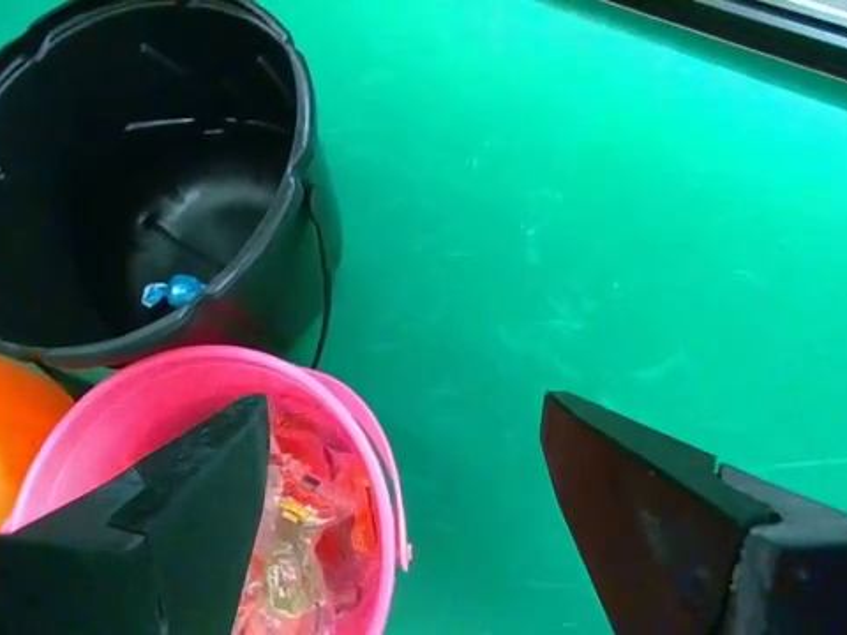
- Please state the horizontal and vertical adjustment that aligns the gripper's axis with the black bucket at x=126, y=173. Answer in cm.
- Left 15.0 cm and up 1.8 cm.
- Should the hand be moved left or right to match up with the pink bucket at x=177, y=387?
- Left.
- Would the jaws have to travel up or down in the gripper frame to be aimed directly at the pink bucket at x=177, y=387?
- Down.
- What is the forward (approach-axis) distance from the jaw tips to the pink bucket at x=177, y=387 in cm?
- 11.7 cm.
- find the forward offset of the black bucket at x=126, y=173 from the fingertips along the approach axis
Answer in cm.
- 25.1 cm.
